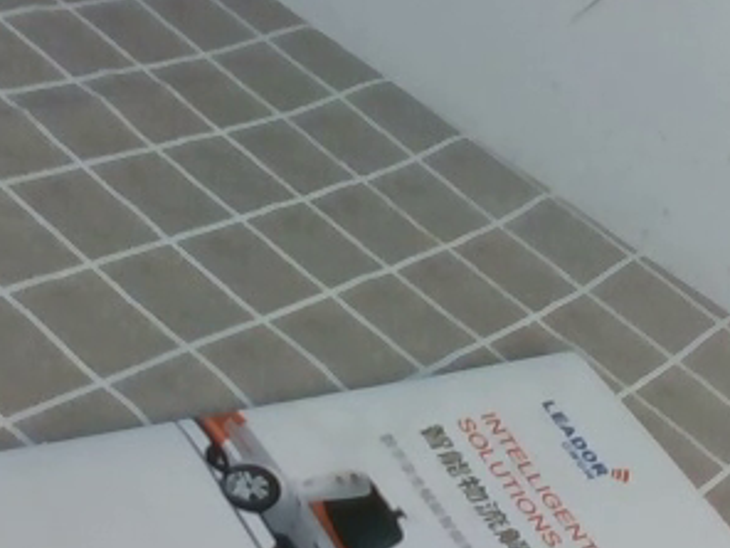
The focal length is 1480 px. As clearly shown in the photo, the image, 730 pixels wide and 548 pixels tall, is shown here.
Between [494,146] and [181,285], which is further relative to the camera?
[494,146]

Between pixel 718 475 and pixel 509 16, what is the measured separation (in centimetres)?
21.6

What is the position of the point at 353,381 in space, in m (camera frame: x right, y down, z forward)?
(-0.004, 0.035, 0.483)

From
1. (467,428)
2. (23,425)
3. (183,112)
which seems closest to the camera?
(23,425)

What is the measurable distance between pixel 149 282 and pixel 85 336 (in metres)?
0.04

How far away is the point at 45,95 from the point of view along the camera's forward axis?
545mm

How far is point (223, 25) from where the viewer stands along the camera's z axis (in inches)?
25.15

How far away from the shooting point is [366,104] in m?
0.63

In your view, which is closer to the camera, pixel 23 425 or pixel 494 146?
pixel 23 425

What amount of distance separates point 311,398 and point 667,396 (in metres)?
0.15

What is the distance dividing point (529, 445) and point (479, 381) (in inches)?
1.20

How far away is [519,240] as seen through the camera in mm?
594

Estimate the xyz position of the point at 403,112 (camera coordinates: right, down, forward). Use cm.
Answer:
(1.6, -6.9, 64.0)

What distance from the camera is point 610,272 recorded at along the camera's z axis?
0.60m

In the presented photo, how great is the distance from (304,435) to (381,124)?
0.21 meters

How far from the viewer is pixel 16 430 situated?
0.41 metres

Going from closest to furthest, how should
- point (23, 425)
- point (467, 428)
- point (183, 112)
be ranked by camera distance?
point (23, 425)
point (467, 428)
point (183, 112)

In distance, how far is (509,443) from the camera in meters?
0.48

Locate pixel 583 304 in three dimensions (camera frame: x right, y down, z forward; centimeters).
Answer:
(8.4, 1.2, 57.5)

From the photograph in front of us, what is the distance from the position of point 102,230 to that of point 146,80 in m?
0.10

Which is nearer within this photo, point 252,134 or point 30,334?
point 30,334

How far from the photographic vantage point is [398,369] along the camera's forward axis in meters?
0.50

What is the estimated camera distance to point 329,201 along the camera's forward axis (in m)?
0.56
